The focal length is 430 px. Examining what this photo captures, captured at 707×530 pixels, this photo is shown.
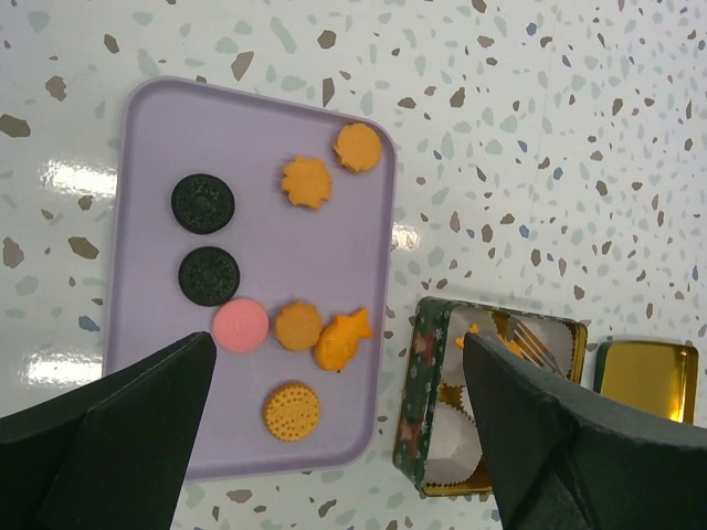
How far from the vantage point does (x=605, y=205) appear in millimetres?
509

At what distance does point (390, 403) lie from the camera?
1.340ft

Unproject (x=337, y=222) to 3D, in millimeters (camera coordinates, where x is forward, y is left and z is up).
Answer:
(379, 20, 40)

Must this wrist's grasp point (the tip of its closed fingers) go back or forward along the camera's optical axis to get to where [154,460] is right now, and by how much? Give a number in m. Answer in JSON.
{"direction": "back", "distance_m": 0.046}

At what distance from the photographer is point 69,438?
2.83 inches

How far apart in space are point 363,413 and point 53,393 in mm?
244

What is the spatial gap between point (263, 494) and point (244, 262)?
7.79 inches

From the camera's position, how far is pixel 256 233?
0.352 metres

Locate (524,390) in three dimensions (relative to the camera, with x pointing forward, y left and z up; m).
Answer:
(0.094, -0.036, -0.027)

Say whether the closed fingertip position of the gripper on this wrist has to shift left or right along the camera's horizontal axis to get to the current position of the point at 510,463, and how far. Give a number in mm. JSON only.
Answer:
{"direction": "right", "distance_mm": 44}

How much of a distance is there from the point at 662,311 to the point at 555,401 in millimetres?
589

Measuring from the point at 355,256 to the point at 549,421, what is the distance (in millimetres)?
308

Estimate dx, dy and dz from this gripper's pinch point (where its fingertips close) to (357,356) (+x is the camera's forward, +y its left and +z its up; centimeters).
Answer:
(24.1, -0.5, -5.5)

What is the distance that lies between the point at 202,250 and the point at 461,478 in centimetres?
31.2

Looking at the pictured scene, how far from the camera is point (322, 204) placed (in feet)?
1.223

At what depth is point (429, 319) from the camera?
391 mm

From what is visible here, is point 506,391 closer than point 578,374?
Yes

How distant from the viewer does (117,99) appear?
0.315 metres

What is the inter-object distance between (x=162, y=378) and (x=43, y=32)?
1.047 feet

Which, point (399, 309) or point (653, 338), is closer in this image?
point (399, 309)

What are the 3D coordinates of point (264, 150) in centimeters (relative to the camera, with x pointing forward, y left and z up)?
(35.3, 7.9, 9.7)

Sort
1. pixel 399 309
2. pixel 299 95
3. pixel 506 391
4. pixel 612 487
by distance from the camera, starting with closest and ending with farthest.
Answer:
pixel 612 487
pixel 506 391
pixel 299 95
pixel 399 309

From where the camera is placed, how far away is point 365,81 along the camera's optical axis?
1.275 ft

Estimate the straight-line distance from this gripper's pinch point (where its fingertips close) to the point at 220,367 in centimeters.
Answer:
22.9

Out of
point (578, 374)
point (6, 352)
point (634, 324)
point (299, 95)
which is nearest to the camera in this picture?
point (6, 352)

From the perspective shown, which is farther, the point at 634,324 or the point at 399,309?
the point at 634,324

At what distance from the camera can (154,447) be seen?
0.102 metres
